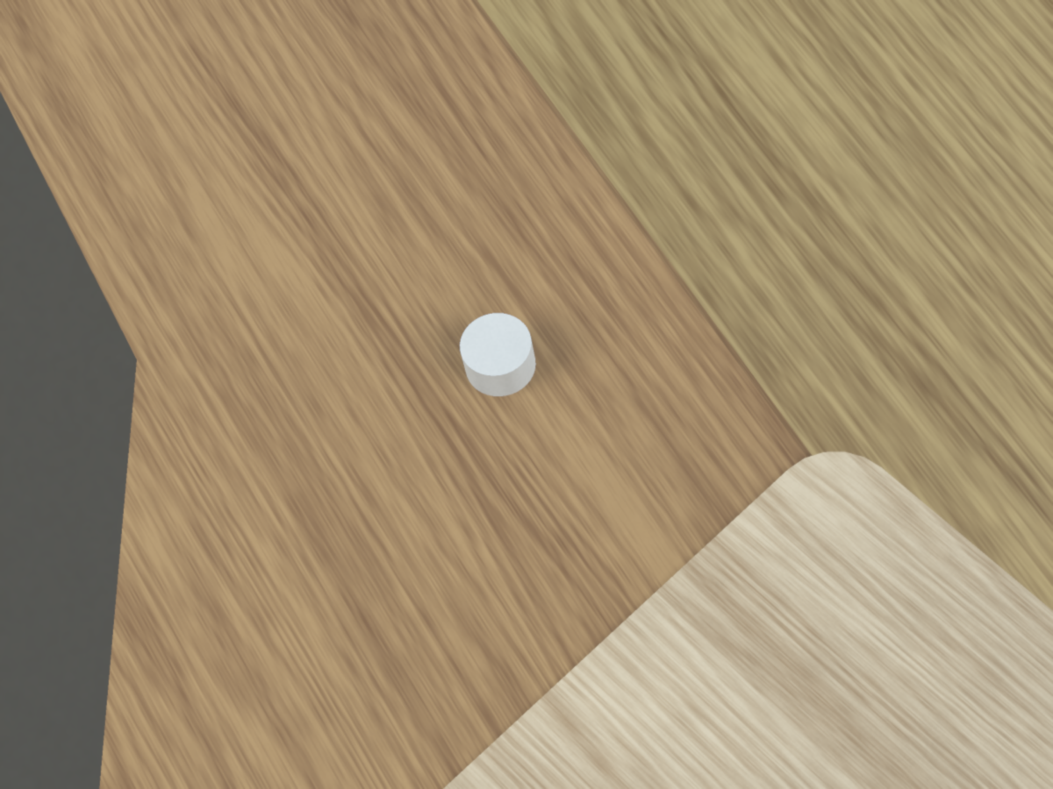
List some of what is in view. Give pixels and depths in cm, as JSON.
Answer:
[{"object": "cap", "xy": [497, 354], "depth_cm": 63.4}]

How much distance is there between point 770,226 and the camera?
62.80 inches

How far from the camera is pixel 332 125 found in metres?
0.690

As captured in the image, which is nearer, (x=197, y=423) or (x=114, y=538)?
(x=114, y=538)

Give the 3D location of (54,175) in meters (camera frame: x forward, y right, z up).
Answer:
(0.691, -0.136, 0.063)

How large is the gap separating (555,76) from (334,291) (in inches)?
40.53

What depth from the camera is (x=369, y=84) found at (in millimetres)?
695

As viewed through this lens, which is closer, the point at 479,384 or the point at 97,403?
the point at 97,403

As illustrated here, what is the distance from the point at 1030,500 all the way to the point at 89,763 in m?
1.105

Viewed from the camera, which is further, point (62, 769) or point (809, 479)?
point (809, 479)

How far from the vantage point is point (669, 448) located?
0.629 m

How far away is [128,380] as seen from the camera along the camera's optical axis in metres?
0.492

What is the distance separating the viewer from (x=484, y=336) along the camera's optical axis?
63.7 centimetres

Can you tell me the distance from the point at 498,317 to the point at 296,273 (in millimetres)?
64

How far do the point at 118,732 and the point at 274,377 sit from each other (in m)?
0.107

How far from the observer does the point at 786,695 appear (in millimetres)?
592

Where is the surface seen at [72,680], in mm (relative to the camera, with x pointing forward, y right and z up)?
(441, -84, -53)

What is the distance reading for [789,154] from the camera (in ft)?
5.317
